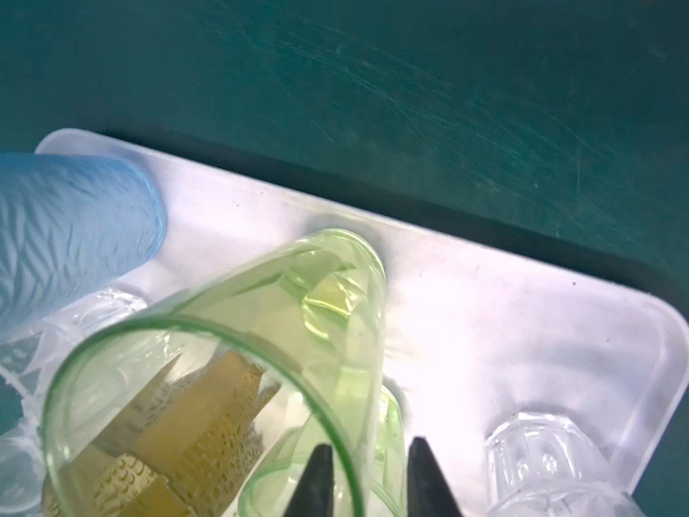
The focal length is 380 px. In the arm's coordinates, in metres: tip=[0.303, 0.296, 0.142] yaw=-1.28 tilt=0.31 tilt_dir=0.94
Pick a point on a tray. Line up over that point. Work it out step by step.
Tray: pixel (511, 334)
Spot straight below the gripper: (357, 462)
Error right in the picture ~ 0.061 m
Error up in the picture ~ -0.022 m (as if seen from straight overhead; perspective puts the point's pixel above the landing spot)
Picture right, in the arm's axes = (cos(yaw), sin(yaw)) = (cos(-1.28), sin(-1.28)) = (0.287, -0.958)
Picture up, in the arm's axes = (-sin(yaw), cos(yaw)) = (0.958, 0.287)
Move = error right * picture right + error up * picture up = 0.061 * (0.287, -0.958) + (-0.022) * (0.958, 0.287) = (-0.004, -0.065) m
New position = tip + move = (0.303, 0.296) + (-0.004, -0.065) = (0.299, 0.231) m
Length of the move = sqrt((-0.004)**2 + (-0.065)**2) = 0.065 m
Lined up before moving (within 0.02 m)? 0.065 >= 0.02, so no
